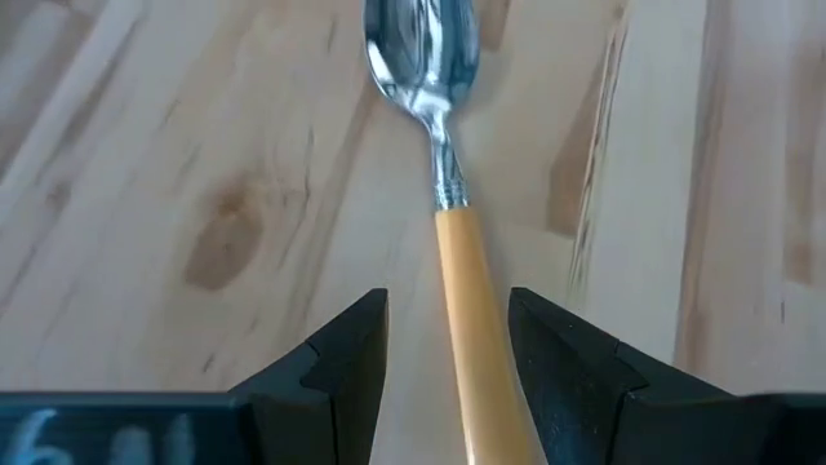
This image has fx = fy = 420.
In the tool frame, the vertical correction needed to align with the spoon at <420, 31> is 0.07 metres up.
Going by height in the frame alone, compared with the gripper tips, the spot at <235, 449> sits lower.
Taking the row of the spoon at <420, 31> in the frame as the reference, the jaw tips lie below it.
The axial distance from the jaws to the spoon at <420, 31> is 0.06 metres.
